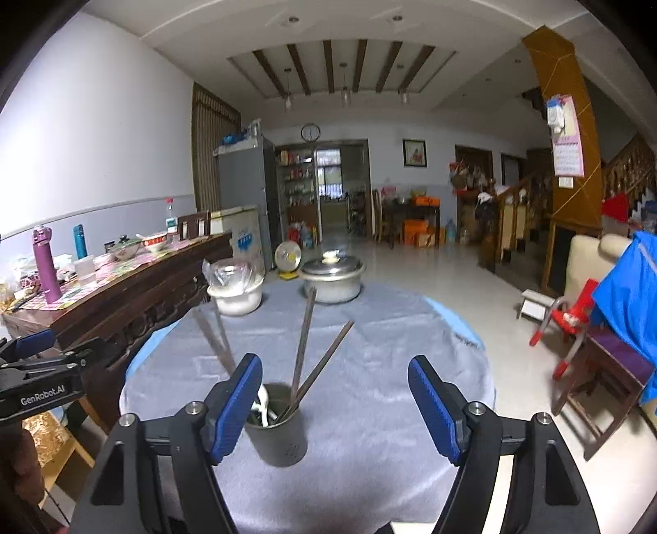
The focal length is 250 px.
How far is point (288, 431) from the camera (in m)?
0.257
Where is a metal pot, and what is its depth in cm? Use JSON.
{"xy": [334, 275], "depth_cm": 72.8}
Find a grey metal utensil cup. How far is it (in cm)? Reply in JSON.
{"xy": [281, 445], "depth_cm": 25.9}
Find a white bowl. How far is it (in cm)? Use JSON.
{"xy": [229, 304], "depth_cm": 69.8}
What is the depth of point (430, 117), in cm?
391.1
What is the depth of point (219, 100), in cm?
255.5
